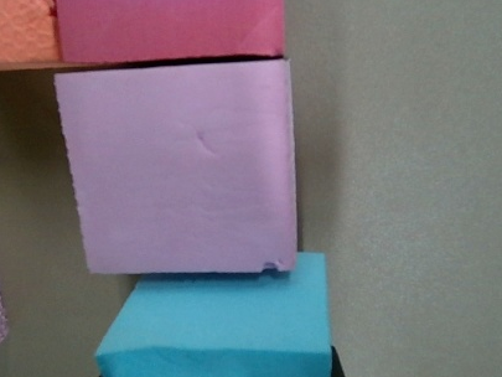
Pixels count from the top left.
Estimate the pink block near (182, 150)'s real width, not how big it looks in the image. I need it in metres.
0.062

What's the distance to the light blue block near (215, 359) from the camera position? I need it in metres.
0.121

